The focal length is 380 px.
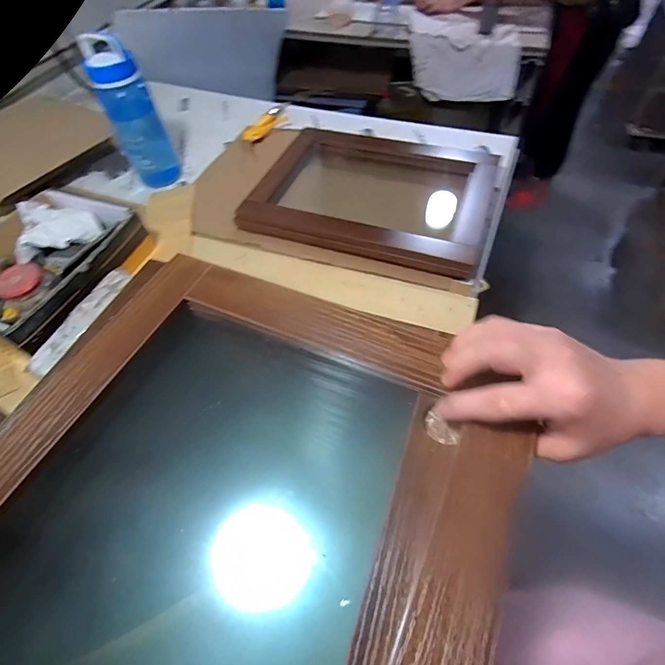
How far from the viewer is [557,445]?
0.251 meters

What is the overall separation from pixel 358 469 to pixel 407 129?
2.887ft

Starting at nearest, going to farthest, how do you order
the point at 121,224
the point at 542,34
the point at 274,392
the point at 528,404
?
1. the point at 528,404
2. the point at 121,224
3. the point at 274,392
4. the point at 542,34

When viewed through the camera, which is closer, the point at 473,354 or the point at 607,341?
the point at 473,354

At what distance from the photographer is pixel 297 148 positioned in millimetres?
931

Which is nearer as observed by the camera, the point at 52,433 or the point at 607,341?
the point at 52,433

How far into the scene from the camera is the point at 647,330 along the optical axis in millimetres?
1678

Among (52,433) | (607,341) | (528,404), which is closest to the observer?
(528,404)

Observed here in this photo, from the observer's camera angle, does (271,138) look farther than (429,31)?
No

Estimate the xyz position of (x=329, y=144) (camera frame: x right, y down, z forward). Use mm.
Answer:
(-8, -464, 946)

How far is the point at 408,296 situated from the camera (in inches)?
26.40

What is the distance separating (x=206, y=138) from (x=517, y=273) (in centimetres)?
160.2

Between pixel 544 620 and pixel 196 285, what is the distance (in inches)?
18.13

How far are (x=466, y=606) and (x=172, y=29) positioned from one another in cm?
176.8

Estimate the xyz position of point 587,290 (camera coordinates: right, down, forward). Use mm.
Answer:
(1244, -205, 1868)

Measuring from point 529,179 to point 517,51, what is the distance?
0.894m

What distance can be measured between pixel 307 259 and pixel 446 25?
123.7cm

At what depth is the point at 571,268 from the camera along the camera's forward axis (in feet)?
6.330

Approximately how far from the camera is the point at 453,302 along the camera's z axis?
653 mm

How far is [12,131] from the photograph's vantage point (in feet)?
3.070

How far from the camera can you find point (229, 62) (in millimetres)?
1473

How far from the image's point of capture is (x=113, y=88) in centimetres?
77.2

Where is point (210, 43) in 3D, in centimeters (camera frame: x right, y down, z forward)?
(-44.9, -106.2, 140.7)
